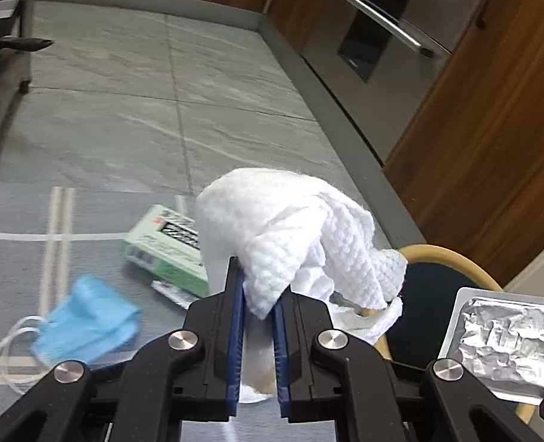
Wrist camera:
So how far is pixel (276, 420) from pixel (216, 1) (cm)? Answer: 158.5
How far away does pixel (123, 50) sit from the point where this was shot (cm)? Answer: 101.8
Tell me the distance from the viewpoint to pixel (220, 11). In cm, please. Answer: 141.2
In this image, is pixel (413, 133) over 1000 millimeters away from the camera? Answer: No.
